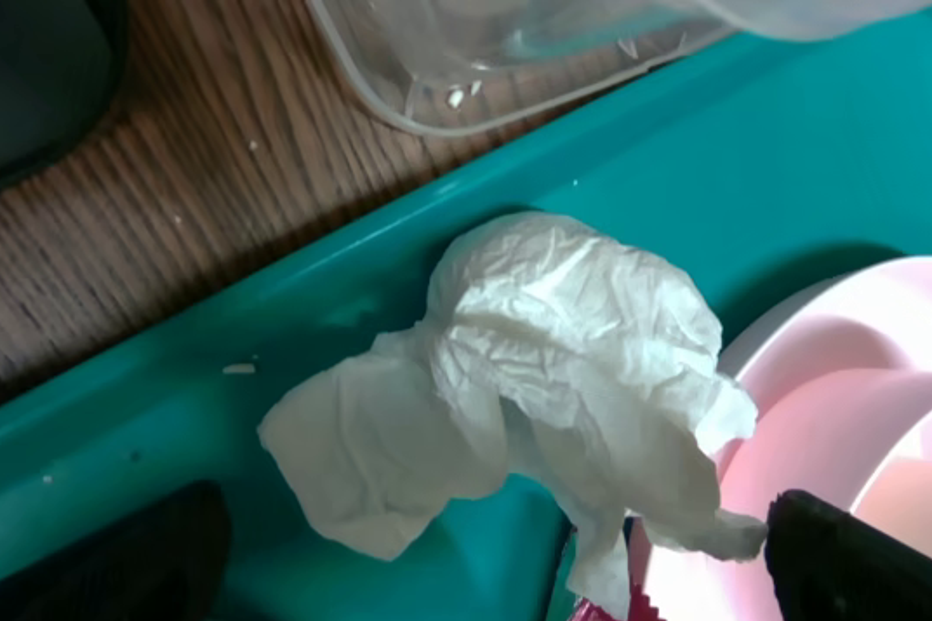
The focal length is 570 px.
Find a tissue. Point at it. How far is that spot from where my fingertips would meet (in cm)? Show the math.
Where the fingertips would meet: pixel (495, 514), depth ≈ 9.5 cm
Tissue: pixel (552, 383), depth ≈ 10.0 cm
Ahead = object depth - fingertip depth = 10.0 - 9.5 = 0.5 cm
Right of the fingertips ≈ 1.0 cm
Down from the fingertips ≈ -2.2 cm
Total distance = √(ahead² + right² + down²) = √(0.5² + 1.0² + (-2.2)²) = 2.5 cm
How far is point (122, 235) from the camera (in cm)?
11.2
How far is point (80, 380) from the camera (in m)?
0.101
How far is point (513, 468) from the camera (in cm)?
11.1
